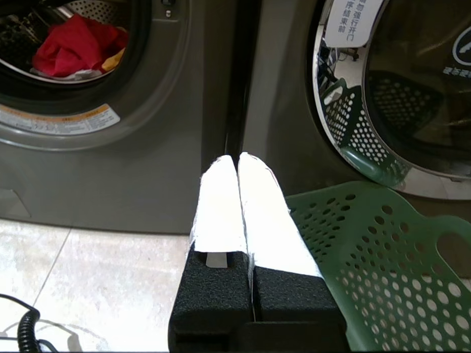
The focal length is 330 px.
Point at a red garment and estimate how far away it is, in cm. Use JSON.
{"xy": [83, 41], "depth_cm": 62.0}
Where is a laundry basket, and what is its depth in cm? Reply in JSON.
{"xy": [411, 309], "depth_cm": 57.1}
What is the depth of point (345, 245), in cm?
66.8
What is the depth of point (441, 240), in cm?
50.4
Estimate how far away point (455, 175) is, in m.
0.509
